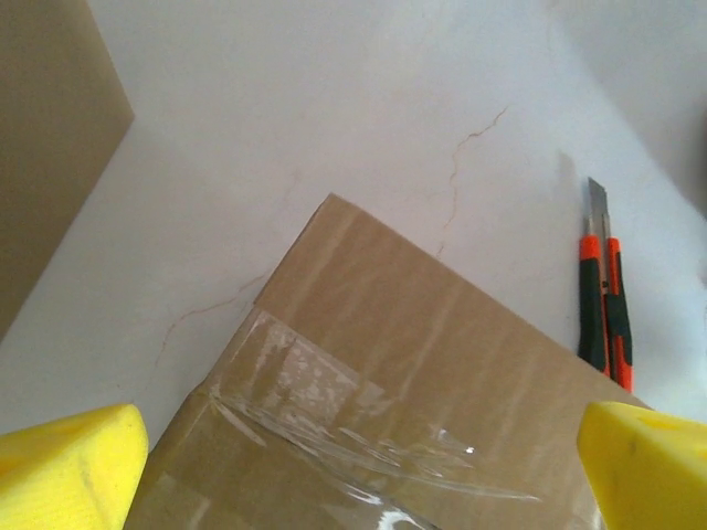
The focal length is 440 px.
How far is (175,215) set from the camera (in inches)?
10.74

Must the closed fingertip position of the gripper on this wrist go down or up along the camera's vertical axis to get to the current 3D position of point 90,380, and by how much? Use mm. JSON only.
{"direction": "down", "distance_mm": 32}

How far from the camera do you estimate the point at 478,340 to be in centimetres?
13.4

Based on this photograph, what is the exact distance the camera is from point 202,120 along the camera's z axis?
287 millimetres

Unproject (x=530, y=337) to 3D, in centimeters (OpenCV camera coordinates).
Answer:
(5.7, 2.4, 14.0)

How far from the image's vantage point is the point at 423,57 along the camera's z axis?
340mm

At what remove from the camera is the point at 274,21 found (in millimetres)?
312

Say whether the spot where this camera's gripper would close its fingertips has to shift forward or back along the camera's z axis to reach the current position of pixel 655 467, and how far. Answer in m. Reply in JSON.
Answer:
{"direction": "back", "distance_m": 0.022}

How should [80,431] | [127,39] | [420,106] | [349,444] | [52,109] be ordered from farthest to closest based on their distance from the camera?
1. [420,106]
2. [127,39]
3. [52,109]
4. [349,444]
5. [80,431]

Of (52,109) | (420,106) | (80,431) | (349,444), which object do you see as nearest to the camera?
(80,431)

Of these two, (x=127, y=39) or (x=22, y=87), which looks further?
(x=127, y=39)

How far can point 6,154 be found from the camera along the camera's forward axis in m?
0.172

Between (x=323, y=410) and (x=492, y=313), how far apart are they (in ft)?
0.200

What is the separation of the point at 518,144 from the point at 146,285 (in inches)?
11.61

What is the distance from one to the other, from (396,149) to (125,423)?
272 millimetres

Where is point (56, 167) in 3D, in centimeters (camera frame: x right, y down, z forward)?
(-14.7, -4.8, 21.2)

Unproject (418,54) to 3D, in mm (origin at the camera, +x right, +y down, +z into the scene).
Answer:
(50, -165, 339)

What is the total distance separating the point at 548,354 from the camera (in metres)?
0.140

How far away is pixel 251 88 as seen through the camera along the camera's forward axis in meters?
0.299

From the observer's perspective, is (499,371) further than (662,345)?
No

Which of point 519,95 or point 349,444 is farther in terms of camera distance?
point 519,95

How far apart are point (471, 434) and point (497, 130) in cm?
28.2

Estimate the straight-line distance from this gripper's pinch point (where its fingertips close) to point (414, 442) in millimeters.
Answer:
35

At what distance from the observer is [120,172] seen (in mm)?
268

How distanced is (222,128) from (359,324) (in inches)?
8.54

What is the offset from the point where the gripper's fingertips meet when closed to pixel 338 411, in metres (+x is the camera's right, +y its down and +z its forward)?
(-0.006, 0.005, 0.023)

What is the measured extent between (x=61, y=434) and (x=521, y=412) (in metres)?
0.119
